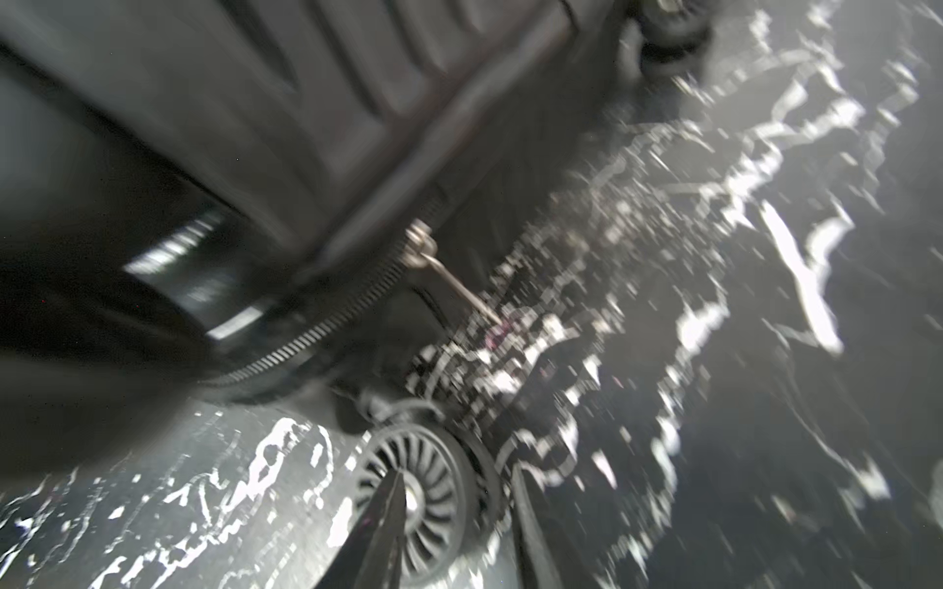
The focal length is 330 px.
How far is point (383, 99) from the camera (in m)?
0.090
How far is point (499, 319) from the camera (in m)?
0.200
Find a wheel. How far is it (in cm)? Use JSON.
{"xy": [673, 21], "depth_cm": 24.4}
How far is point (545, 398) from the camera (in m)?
0.168
